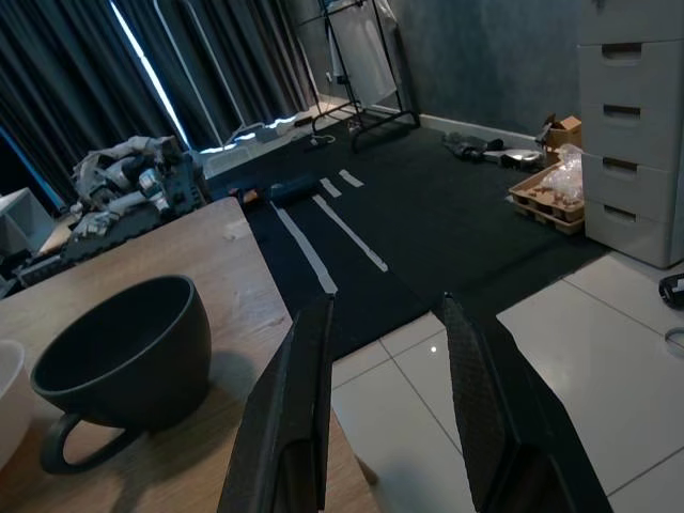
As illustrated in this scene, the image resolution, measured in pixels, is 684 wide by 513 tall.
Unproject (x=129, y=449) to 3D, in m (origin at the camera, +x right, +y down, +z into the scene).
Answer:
(-0.125, 0.116, 0.252)

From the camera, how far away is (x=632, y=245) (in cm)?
113.1

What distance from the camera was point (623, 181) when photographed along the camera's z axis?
41.83 inches

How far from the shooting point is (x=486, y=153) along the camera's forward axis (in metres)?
1.832

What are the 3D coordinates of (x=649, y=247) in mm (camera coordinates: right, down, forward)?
(769, -12, 1083)

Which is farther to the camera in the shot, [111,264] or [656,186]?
[656,186]

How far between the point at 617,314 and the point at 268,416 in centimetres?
117.0

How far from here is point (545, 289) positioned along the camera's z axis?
1.163m

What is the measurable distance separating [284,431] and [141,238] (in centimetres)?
54.1

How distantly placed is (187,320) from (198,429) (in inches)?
2.71

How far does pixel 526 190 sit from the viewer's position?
1.426m

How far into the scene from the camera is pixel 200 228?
1.711 feet

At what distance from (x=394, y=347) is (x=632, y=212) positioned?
0.693 meters

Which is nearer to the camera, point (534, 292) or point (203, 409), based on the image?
point (203, 409)

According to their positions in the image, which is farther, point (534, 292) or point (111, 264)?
point (534, 292)

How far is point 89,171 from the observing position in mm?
1547

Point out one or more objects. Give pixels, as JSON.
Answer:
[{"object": "cup", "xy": [119, 354]}]

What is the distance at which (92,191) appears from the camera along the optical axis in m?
1.516
